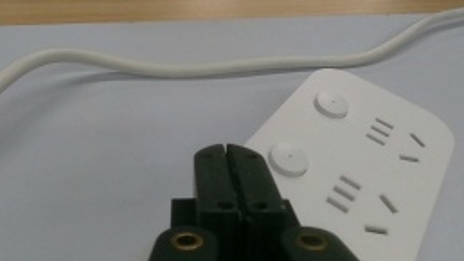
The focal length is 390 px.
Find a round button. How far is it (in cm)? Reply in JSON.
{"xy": [286, 157], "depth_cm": 14.2}
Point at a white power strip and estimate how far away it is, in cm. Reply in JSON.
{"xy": [355, 148], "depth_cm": 15.3}
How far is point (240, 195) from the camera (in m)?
0.09
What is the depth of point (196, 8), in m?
0.31
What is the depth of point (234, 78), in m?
0.22
